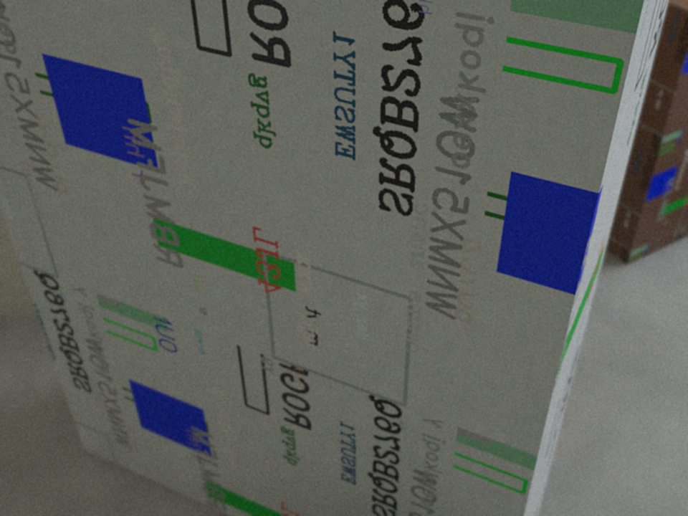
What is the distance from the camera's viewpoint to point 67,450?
387mm

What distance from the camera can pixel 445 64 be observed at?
0.591 feet

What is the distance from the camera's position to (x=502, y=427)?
0.243 metres

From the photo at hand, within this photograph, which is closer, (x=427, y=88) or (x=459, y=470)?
(x=427, y=88)

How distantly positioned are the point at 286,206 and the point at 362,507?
0.437 ft

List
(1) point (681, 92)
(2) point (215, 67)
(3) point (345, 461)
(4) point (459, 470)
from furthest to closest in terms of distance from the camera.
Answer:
1. (1) point (681, 92)
2. (3) point (345, 461)
3. (4) point (459, 470)
4. (2) point (215, 67)

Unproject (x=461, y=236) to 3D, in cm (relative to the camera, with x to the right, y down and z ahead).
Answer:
(3.0, -0.5, 20.7)

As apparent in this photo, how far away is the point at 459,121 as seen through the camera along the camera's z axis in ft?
0.614

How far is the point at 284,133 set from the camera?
21.3 centimetres

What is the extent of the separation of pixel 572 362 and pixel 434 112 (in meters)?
0.120

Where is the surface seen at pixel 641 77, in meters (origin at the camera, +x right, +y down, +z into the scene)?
(0.071, -0.043, 0.196)

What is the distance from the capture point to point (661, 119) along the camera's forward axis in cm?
42.4

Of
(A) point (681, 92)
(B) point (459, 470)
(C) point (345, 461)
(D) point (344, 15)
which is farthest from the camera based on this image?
(A) point (681, 92)

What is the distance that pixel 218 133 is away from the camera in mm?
224

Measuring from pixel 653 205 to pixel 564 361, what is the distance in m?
0.261

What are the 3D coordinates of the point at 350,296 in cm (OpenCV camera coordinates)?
(0.2, 1.1, 23.9)

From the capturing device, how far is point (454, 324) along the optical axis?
0.227 meters

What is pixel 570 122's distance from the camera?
17.5 centimetres

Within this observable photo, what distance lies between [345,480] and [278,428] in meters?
0.031

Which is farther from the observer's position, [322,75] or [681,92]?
[681,92]

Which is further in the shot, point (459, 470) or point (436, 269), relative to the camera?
point (459, 470)

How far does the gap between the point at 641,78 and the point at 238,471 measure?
21.9 cm

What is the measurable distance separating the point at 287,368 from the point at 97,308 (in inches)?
3.23
